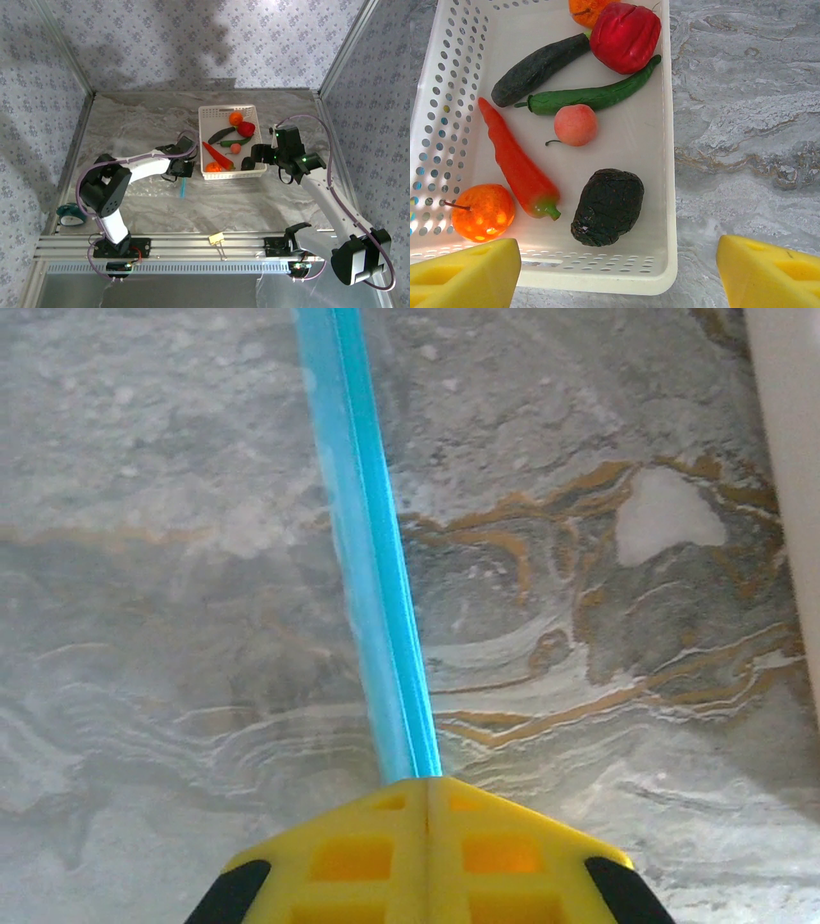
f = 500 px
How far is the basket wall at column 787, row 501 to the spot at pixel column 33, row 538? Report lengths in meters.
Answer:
0.138
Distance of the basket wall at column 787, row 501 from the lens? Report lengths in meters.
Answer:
0.090
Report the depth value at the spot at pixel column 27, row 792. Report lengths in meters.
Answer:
0.097
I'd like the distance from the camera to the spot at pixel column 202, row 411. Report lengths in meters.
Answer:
0.090
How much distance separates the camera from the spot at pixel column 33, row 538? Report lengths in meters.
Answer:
0.092
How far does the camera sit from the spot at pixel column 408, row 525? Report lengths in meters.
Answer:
0.094
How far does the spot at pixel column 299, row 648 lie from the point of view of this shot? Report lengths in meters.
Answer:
0.096
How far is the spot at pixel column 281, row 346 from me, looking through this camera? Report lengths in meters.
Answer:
0.090
